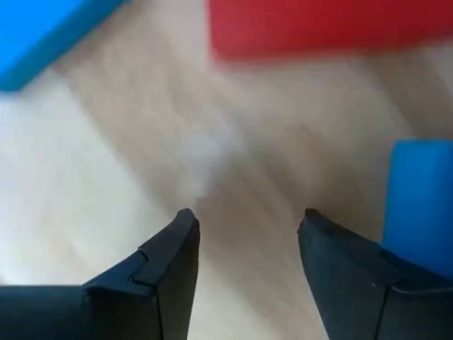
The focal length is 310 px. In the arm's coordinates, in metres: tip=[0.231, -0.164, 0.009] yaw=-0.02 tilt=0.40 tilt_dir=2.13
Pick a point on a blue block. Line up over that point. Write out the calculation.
Blue block: pixel (448, 208)
Spot straight below the gripper: (250, 223)
Error right in the image ≈ 0.055 m
Error up in the image ≈ 0.010 m
Image right, in the arm's axes = (cos(yaw), sin(yaw)) = (cos(-0.02), sin(-0.02)) = (1.000, -0.020)
Image up, in the arm's axes = (-sin(yaw), cos(yaw)) = (0.020, 1.000)
Move = error right × image right + error up × image up = 0.055 × (1.000, -0.020) + 0.010 × (0.020, 1.000) = (0.055, 0.009) m
New position = tip + move = (0.231, -0.164) + (0.055, 0.009) = (0.286, -0.155) m
Length of the move = √(0.055² + 0.009²) = 0.056 m
Lined up before the move (within 0.02 m)? 0.056 ≥ 0.02, so no
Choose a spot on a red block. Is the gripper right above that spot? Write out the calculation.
Red block: pixel (340, 24)
Spot straight below the gripper: (250, 223)
Error right in the image ≈ 0.030 m
Error up in the image ≈ 0.064 m
Image right, in the arm's axes = (cos(yaw), sin(yaw)) = (cos(-0.02), sin(-0.02)) = (1.000, -0.020)
Image up, in the arm's axes = (-sin(yaw), cos(yaw)) = (0.020, 1.000)
Move = error right × image right + error up × image up = 0.030 × (1.000, -0.020) + 0.064 × (0.020, 1.000) = (0.031, 0.063) m
New position = tip + move = (0.231, -0.164) + (0.031, 0.063) = (0.262, -0.101) m
Length of the move = √(0.031² + 0.063²) = 0.070 m
Lined up (within 0.02 m)? 0.070 ≥ 0.02, so no
